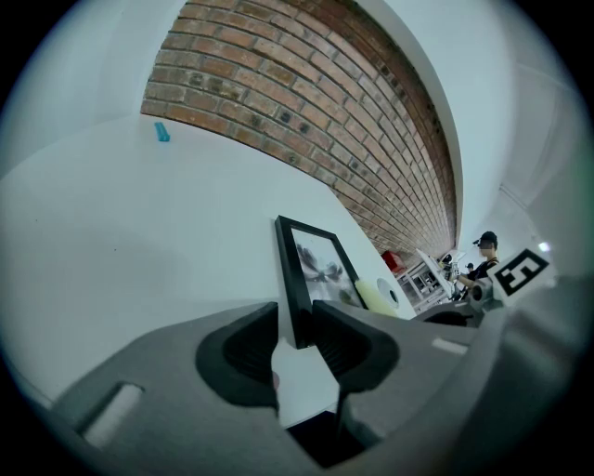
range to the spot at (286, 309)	11.2 cm
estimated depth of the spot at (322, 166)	56.0 cm
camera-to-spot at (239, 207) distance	17.4 cm
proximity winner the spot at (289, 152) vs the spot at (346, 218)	the spot at (346, 218)
